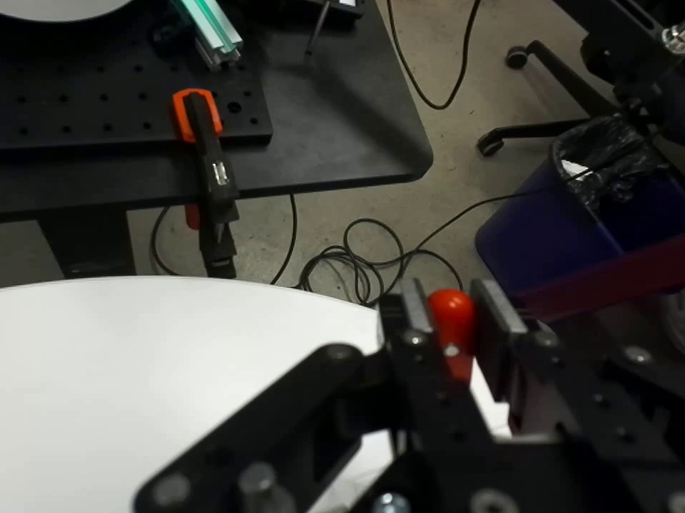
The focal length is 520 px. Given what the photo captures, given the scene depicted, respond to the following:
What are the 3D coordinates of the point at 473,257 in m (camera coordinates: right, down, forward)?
(0.336, 0.003, 1.337)

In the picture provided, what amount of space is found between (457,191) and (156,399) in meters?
1.206

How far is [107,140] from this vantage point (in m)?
0.351

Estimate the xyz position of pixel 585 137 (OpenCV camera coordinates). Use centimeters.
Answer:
(50.8, -24.9, 108.8)

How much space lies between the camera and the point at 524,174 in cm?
150.9

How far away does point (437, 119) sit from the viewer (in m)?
1.510

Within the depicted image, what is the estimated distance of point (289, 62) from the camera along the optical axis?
1.422 ft

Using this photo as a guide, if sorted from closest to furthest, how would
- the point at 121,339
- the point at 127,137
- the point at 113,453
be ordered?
the point at 113,453 < the point at 121,339 < the point at 127,137

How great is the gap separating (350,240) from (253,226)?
0.758 feet

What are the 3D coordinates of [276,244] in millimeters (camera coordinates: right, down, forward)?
(-147, -28, 1173)

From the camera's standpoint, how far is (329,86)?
43.6 centimetres

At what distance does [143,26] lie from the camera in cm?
39.6

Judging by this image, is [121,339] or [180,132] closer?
[121,339]

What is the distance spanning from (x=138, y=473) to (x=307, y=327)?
0.134 m

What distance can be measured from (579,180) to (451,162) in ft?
1.531

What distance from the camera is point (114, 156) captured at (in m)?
0.360

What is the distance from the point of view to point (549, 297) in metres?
0.961

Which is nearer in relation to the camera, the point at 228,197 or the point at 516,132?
the point at 228,197

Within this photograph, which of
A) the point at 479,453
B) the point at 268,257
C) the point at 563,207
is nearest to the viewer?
the point at 479,453

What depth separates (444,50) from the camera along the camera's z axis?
64.14 inches

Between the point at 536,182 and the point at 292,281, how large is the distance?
1.862 feet

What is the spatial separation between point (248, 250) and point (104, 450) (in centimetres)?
86.3

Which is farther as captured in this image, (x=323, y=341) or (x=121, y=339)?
(x=323, y=341)
